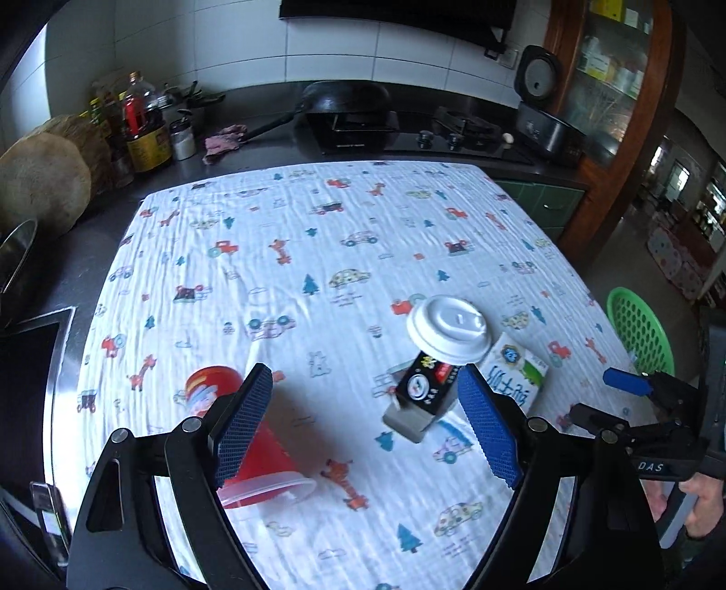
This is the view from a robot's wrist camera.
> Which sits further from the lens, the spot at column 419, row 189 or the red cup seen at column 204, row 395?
spot at column 419, row 189
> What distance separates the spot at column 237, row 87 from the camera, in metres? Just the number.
0.723
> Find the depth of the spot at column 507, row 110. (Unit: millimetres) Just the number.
1043
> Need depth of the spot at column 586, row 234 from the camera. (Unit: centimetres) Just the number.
97.9
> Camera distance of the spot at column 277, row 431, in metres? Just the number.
0.221
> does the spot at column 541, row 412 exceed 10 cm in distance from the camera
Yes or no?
Yes.
